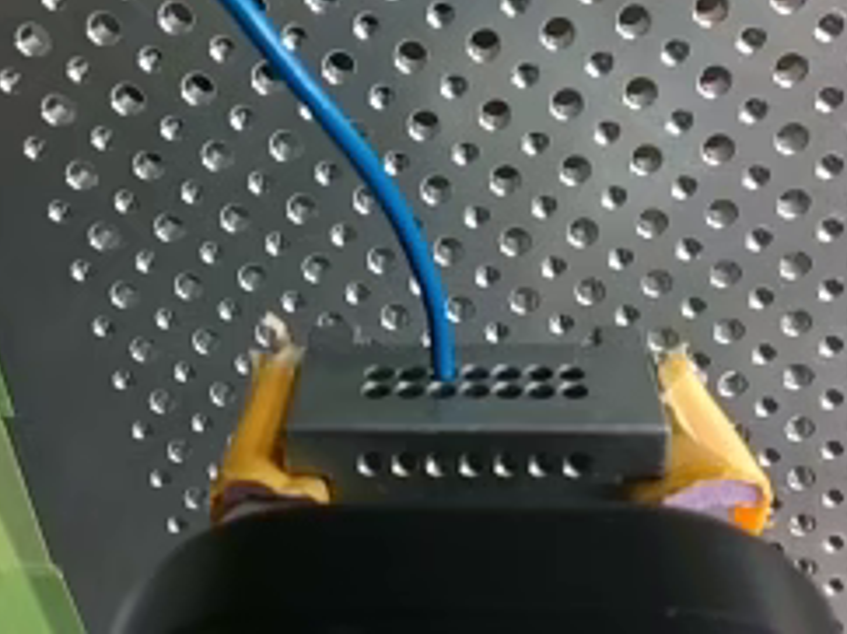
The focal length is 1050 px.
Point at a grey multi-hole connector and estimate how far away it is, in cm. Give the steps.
Position in the image: (544, 432)
Edges: (288, 416), (663, 416)
Apparent size = 663 - 288 = 375 px
Actual size ≈ 4.0 cm
Distance = focal length · actual size / apparent size = 1050 · 4.0 / 375 = 11.2 cm
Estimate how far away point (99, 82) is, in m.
0.29
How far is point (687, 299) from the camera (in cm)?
32.1
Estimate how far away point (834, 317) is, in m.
0.32
